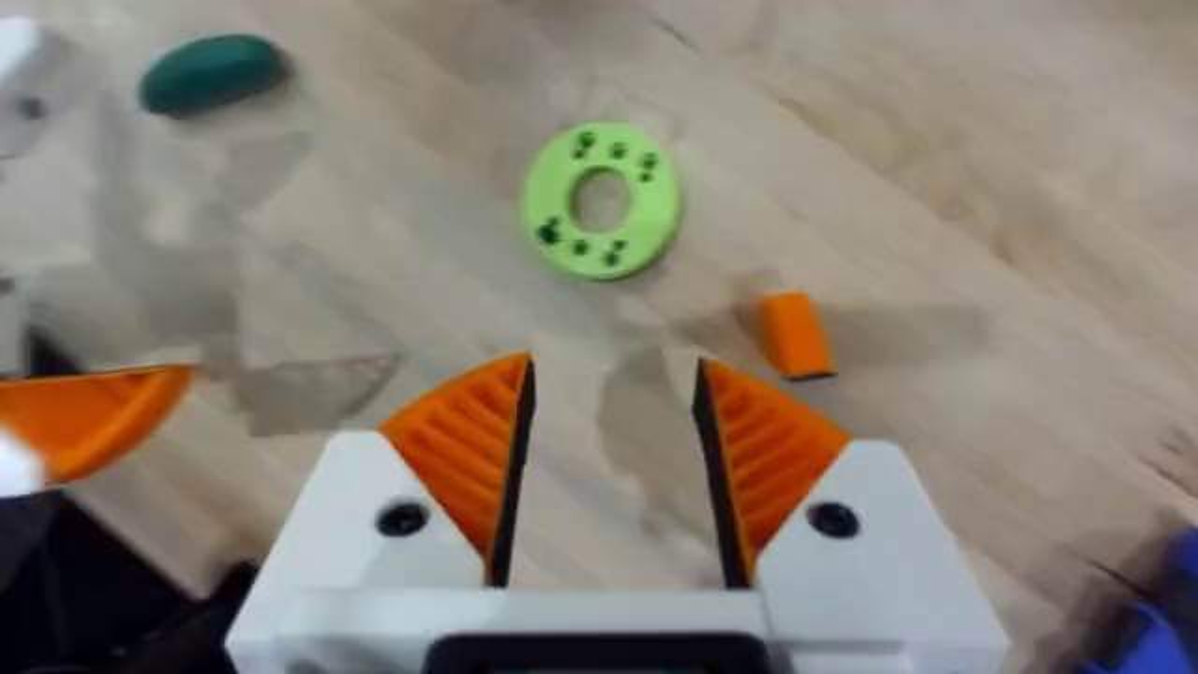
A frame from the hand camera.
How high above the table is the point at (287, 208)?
0 mm.
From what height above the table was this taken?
411 mm.
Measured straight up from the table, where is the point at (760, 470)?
304 mm.
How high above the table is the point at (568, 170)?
22 mm.
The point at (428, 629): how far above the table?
339 mm.
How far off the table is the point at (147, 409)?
178 mm.
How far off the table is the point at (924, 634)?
333 mm.
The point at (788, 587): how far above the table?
329 mm.
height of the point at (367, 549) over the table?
329 mm.
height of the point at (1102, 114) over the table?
0 mm.
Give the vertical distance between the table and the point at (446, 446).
306 mm.
